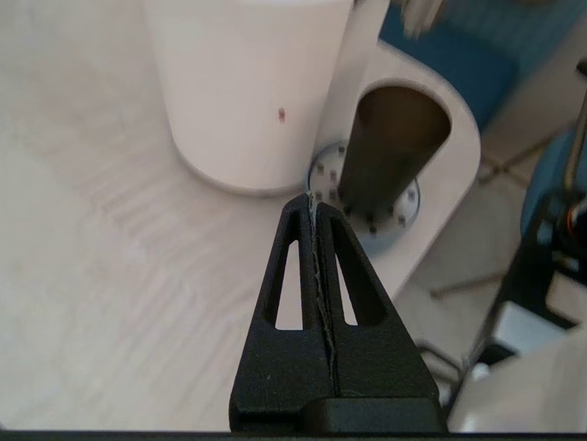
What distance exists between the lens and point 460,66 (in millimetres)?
1156

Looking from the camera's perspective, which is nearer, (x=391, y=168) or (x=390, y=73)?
(x=391, y=168)

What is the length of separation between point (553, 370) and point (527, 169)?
1388 millimetres

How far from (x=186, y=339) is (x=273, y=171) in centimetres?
18.5

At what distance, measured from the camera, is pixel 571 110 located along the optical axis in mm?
1231

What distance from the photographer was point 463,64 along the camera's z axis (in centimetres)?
116.2

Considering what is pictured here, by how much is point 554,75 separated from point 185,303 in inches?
50.41

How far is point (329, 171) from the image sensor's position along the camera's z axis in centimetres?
42.6

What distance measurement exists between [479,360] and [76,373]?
1.388ft

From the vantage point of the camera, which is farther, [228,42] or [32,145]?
[32,145]

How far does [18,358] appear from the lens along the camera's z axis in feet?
1.11

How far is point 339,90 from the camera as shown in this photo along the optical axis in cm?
36.5

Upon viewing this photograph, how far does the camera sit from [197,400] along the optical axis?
343 millimetres

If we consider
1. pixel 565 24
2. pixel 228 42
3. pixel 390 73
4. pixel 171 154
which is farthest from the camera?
pixel 565 24

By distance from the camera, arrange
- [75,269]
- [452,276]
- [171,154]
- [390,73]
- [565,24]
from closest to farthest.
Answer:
[75,269], [171,154], [390,73], [565,24], [452,276]

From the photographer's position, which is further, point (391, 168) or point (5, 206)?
point (5, 206)

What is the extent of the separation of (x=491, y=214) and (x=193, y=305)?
1322 mm

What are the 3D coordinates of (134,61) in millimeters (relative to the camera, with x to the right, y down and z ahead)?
(-219, -218, 538)

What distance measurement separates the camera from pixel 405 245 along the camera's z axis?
0.45m

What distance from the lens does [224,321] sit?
382 millimetres

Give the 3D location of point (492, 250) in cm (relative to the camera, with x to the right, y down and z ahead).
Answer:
(66.5, 10.2, 136.4)

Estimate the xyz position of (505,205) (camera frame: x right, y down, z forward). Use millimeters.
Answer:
(759, -54, 1462)

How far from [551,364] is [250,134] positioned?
0.948 ft
